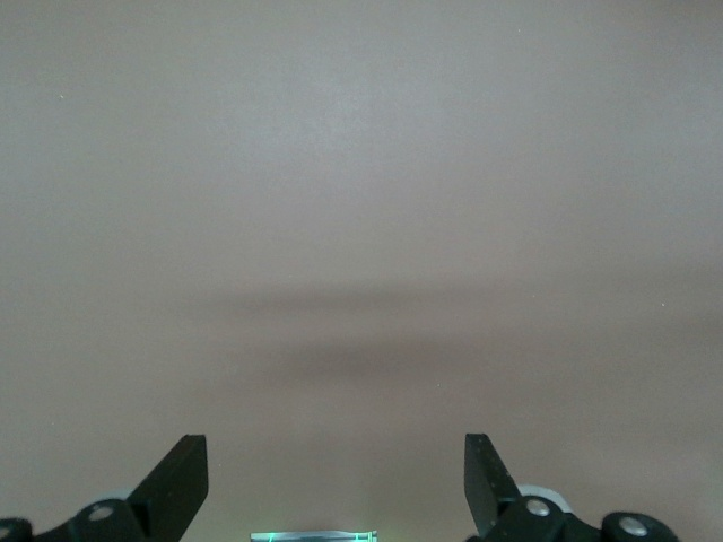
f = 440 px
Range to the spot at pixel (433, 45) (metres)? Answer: 0.533m
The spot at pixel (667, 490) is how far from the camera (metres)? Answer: 0.682m
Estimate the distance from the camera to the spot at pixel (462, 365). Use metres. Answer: 0.625m
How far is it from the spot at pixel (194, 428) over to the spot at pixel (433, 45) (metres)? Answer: 0.610m
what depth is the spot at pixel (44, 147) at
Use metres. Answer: 0.542m
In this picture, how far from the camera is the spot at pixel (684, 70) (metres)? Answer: 0.549m
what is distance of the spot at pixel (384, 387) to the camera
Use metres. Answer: 0.628m
